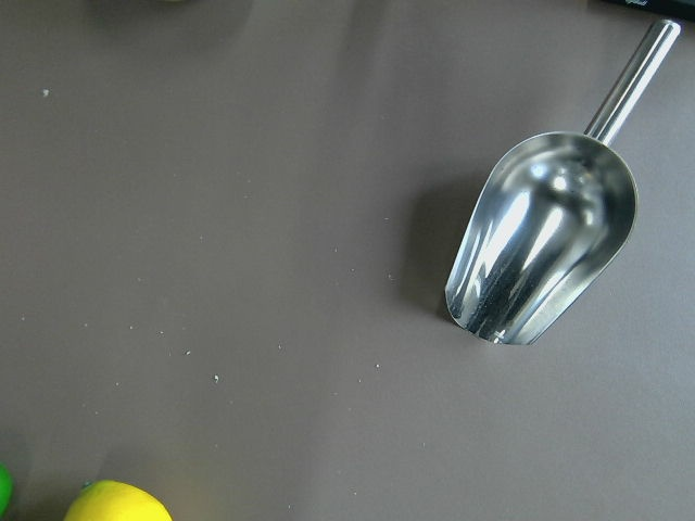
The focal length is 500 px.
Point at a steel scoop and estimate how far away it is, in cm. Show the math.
Location: (554, 214)
Edges: (526, 140), (631, 227)
Apparent size = √((631 - 526)² + (227 - 140)²) = 136 px
Physical size ≈ 8.8 cm
Depth = focal length · physical size / apparent size = 500 · 8.8 / 136 = 32.4 cm
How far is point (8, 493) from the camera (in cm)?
33.4
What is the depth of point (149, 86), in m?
0.386
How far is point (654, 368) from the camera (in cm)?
35.4
